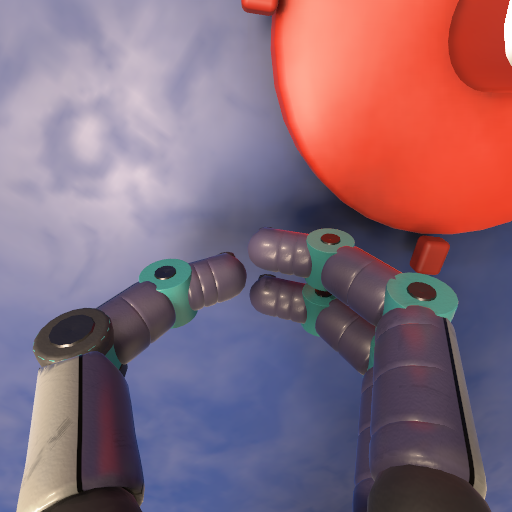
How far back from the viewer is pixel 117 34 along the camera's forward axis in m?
0.12

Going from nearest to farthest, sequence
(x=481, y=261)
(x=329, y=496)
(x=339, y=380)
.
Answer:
(x=481, y=261)
(x=339, y=380)
(x=329, y=496)

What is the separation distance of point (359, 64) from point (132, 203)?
0.10 meters

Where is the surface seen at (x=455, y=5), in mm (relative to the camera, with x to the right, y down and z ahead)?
(58, -73, 96)

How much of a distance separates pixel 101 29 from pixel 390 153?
10.9cm

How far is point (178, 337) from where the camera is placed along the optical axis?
174mm

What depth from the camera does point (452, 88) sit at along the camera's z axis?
0.11 m

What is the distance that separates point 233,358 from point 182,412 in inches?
2.07

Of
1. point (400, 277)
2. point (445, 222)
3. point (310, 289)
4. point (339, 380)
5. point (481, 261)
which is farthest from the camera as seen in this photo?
point (339, 380)

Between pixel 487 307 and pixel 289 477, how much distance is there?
0.17 meters

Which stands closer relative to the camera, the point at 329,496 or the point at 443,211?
the point at 443,211

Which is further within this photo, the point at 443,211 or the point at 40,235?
the point at 40,235

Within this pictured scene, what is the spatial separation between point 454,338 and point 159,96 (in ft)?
0.40

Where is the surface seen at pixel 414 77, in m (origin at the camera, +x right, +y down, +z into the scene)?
(0.050, -0.056, 0.104)

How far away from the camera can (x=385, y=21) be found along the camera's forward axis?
0.320 ft

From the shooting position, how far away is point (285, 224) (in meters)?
0.15

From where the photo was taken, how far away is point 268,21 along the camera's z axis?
11.5 centimetres

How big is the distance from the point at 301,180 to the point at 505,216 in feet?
0.26

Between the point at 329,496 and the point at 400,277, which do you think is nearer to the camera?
the point at 400,277

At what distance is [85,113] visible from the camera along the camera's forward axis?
0.412ft

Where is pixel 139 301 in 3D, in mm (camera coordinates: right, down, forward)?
(-31, 12, 88)

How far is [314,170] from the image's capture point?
0.398 feet

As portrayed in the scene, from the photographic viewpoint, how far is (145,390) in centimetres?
19.0
